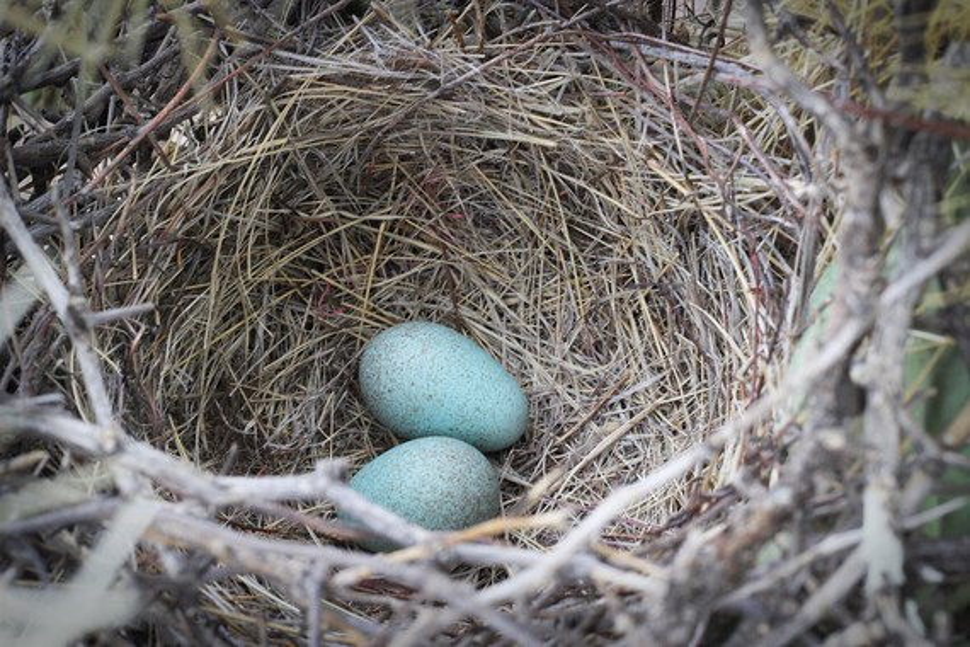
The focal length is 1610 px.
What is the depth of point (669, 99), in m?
0.239
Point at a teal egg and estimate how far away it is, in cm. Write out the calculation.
Pixel: (441, 387)
Opposite edges: (363, 354), (528, 423)
Size in the image = sqrt((528 - 363)^2 + (423 - 354)^2) = 179 px
Real size ≈ 2.8 cm
Depth = focal length * real size / size in the image = 1610 * 2.8 / 179 = 25.2 cm
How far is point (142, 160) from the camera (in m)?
0.243
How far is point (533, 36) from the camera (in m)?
0.255
